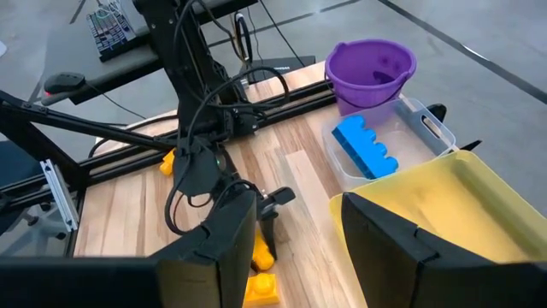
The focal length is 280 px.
Prompt: Where along the depth axis is the small blue brick at (355, 138), counting from the camera?
Response: 0.518 m

Prompt: Quick one: lateral offset from the jaws to the small blue brick at (355, 138)?
Response: right: 0.142 m

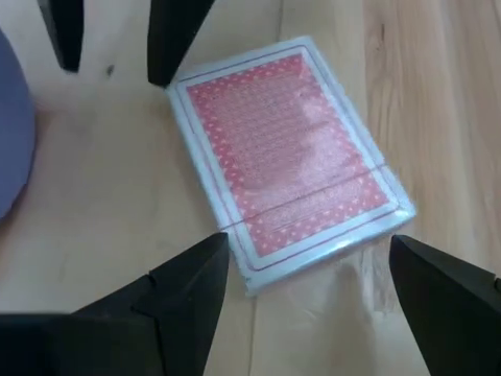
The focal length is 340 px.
Prompt: Where along the depth axis is the pink-backed playing card at (307, 194), counting from the camera?
Response: 0.124 m

